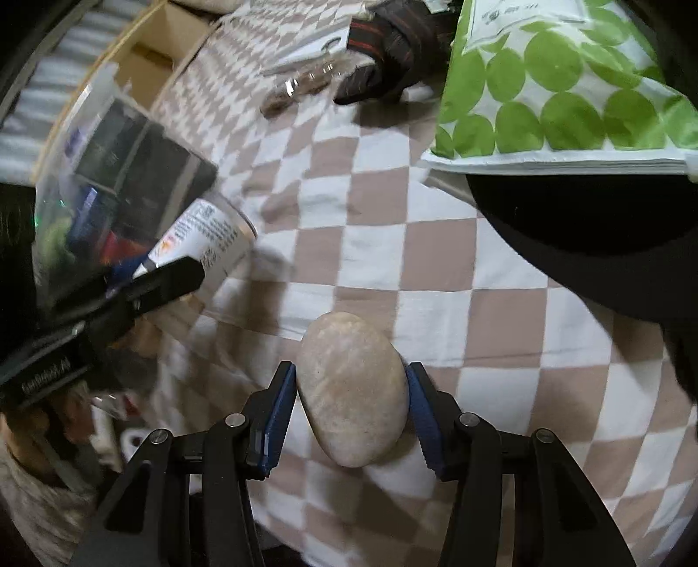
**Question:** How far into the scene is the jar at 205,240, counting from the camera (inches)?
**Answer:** Maybe 5.0 inches.

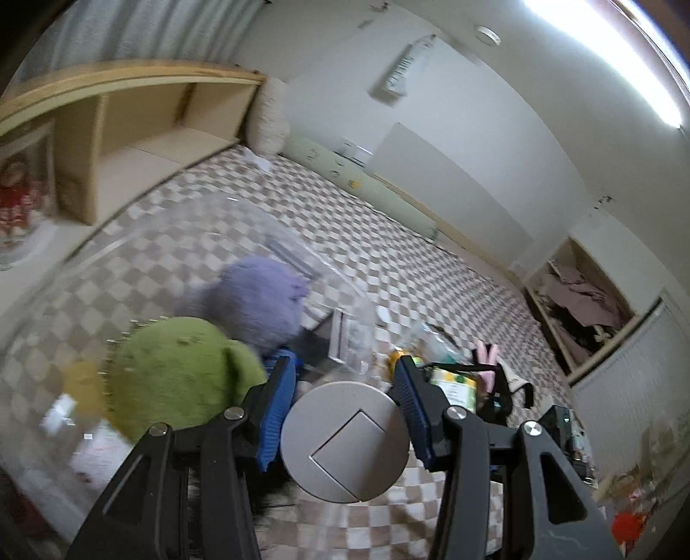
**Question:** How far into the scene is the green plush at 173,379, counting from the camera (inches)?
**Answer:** Maybe 7.2 inches.

